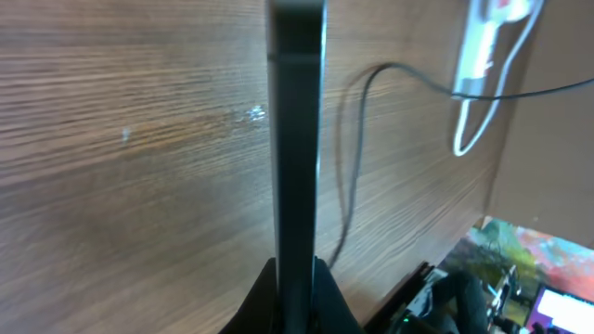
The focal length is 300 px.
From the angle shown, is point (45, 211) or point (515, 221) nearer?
point (45, 211)

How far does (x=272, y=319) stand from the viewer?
0.06m

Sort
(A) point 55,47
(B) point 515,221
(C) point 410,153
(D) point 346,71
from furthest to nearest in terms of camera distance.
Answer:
(B) point 515,221
(C) point 410,153
(D) point 346,71
(A) point 55,47

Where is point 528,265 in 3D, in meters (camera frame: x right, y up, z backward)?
(1.585, -0.671, -2.040)

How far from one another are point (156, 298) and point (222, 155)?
101mm

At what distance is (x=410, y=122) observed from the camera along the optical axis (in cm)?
36.4

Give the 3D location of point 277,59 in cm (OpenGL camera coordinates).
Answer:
(-0.3, 1.7, -4.9)

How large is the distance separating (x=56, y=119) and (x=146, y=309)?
0.12 m

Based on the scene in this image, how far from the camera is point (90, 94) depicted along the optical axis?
13.8 centimetres

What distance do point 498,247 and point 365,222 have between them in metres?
2.31

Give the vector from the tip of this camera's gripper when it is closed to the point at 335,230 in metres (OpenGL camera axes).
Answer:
(0.041, -0.032, -0.221)

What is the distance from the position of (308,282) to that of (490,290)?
7.351ft

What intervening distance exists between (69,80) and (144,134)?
0.04 m

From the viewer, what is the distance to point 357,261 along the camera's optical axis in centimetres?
37.2

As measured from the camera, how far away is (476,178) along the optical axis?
658mm

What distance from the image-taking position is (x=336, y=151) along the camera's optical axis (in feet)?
0.92

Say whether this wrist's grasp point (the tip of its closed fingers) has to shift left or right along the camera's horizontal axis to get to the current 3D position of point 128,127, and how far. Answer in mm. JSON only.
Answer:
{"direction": "left", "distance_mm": 85}

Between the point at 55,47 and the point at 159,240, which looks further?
the point at 159,240

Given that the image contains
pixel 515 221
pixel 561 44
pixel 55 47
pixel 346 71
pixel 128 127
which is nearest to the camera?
pixel 55 47

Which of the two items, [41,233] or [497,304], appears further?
[497,304]

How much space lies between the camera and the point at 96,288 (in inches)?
6.43

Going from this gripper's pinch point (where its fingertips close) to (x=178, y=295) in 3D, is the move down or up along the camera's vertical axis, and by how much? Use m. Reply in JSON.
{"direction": "down", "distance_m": 0.052}

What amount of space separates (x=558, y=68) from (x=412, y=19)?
22.55 inches

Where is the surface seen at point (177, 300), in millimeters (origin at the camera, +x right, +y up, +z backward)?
(-81, -90, -202)

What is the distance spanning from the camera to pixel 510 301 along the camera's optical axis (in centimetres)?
195.5

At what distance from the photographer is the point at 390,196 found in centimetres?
38.3

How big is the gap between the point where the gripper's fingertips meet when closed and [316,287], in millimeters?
24
